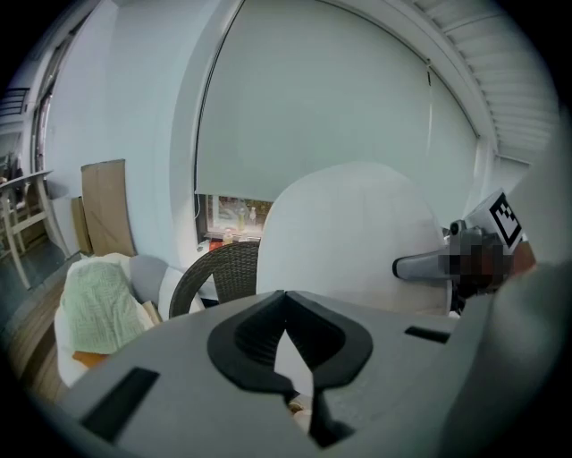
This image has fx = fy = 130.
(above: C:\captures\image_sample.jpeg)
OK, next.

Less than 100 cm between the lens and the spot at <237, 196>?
yes

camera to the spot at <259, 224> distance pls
128.0 cm

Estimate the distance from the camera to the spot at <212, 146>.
63.4 cm

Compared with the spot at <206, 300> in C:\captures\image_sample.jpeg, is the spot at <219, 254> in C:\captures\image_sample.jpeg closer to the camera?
yes

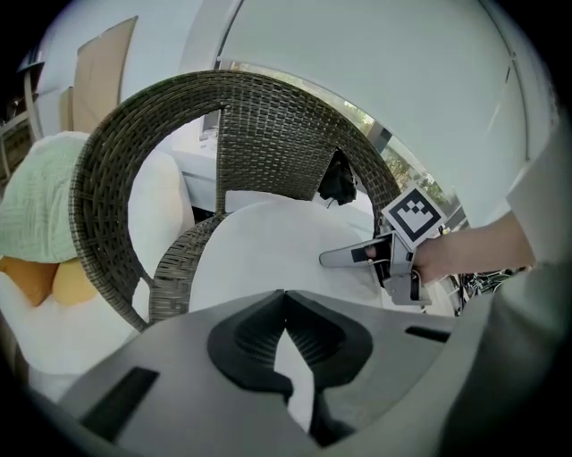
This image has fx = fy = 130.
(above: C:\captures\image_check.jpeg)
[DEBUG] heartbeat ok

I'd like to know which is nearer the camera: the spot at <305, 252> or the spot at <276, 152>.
the spot at <305, 252>

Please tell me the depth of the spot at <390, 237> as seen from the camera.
15.6 cm

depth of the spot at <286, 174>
32.2 cm

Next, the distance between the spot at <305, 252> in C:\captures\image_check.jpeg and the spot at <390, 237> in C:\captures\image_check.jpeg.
13.1 cm

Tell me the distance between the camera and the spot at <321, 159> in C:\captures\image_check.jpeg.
31.4 cm

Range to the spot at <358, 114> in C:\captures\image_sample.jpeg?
64.9 cm

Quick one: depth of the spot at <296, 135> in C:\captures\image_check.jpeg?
27.9 cm

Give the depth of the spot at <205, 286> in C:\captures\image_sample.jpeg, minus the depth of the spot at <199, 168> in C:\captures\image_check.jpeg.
28.6 cm

